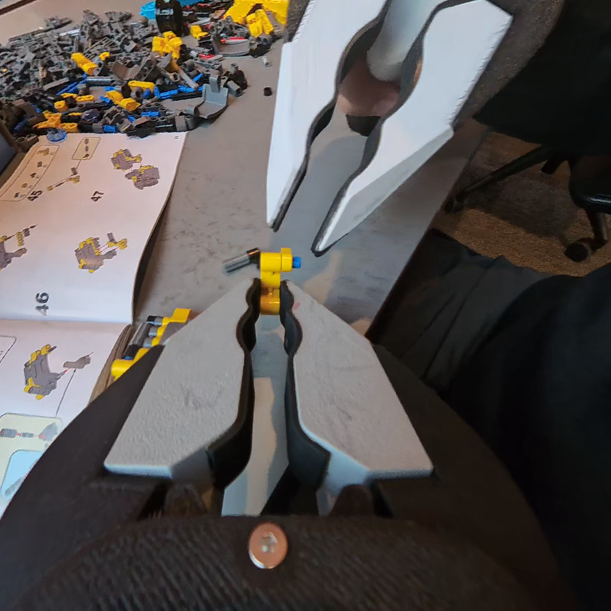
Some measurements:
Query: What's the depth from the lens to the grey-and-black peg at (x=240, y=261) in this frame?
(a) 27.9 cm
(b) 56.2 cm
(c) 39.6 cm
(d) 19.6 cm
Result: (d)
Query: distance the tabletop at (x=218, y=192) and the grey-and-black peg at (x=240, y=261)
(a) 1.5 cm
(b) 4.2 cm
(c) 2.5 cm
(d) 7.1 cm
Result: (d)
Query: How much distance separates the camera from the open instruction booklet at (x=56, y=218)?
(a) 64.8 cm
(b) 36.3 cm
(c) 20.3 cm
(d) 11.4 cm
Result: (c)
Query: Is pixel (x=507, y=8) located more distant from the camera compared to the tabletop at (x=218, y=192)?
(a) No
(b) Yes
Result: (a)
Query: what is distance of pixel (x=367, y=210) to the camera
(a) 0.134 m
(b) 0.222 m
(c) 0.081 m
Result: (a)
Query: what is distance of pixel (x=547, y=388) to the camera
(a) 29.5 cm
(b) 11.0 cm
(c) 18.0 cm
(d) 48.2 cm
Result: (c)
